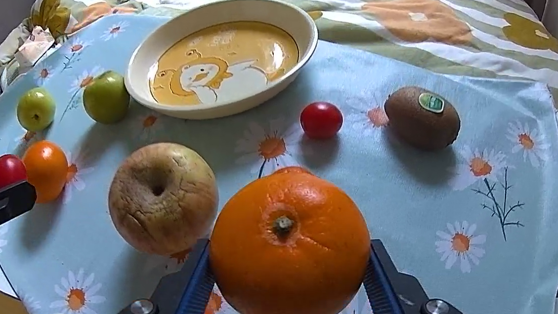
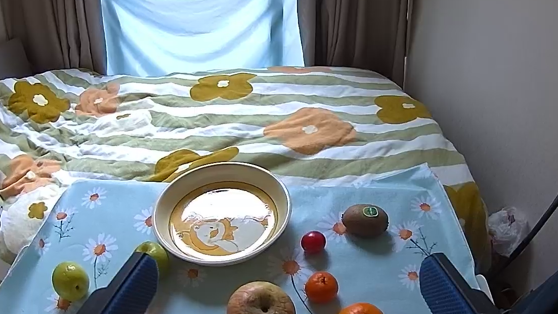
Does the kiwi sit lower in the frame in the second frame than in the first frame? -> yes
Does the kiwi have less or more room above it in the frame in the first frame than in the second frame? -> less
